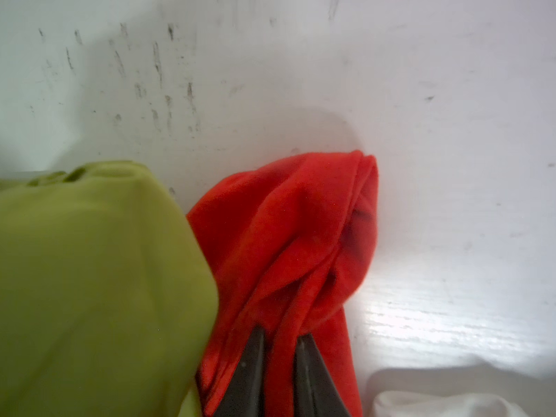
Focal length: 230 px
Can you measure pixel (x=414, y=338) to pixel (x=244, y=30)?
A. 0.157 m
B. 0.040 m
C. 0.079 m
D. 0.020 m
A
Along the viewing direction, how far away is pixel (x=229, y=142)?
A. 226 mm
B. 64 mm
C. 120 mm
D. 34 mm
C
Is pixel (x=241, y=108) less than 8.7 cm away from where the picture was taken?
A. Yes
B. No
B
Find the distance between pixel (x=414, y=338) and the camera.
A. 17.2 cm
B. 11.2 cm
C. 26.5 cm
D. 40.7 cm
B
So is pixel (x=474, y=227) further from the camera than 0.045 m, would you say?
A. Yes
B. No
A
